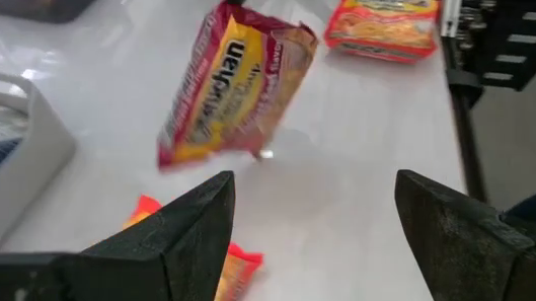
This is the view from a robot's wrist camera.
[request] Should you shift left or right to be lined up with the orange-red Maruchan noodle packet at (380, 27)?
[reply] right
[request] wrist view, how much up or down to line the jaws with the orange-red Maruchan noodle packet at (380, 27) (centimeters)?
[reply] up 3.9
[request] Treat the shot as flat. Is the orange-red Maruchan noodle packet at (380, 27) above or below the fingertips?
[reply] above
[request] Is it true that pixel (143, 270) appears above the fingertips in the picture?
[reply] no
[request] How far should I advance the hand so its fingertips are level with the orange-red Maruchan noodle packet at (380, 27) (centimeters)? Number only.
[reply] 33.2
